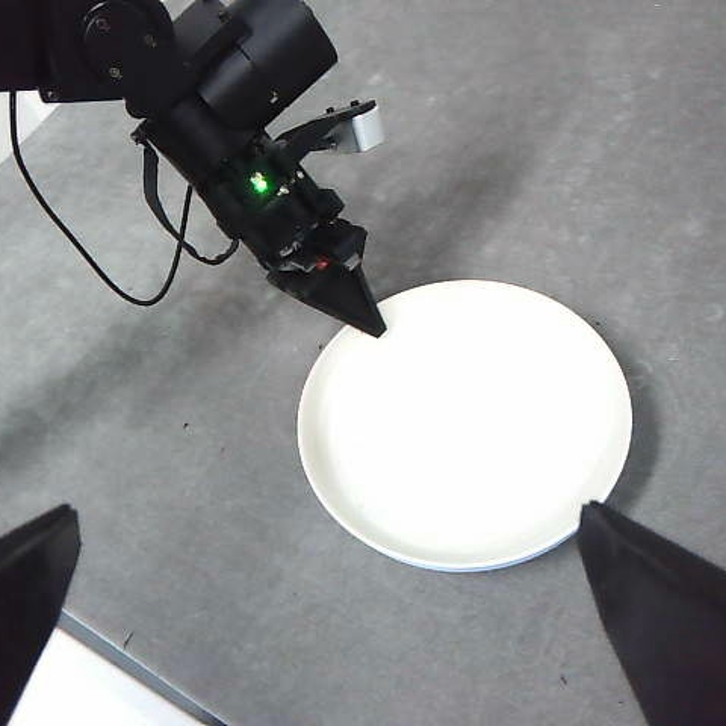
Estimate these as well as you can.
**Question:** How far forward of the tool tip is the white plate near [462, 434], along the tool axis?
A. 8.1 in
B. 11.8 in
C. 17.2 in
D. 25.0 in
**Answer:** B.

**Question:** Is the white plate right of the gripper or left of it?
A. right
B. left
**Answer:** A.

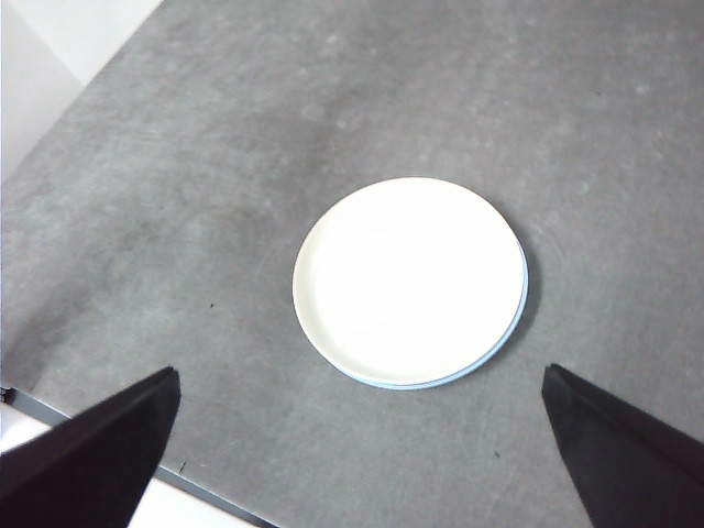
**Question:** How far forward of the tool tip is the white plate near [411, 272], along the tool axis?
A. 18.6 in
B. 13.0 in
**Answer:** B.

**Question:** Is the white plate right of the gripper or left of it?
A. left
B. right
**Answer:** B.

